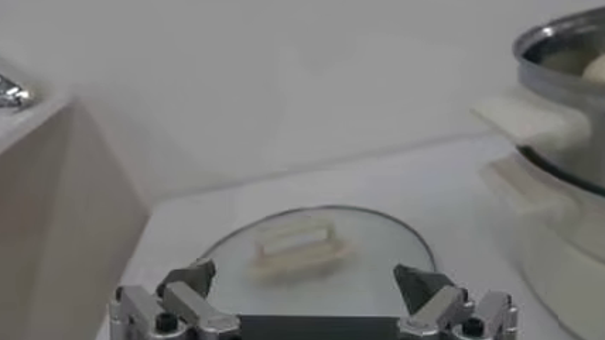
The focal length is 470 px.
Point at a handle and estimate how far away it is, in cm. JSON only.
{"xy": [539, 124], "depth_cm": 29.7}
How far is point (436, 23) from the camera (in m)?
0.662
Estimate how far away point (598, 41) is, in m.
0.423
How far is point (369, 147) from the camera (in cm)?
73.8
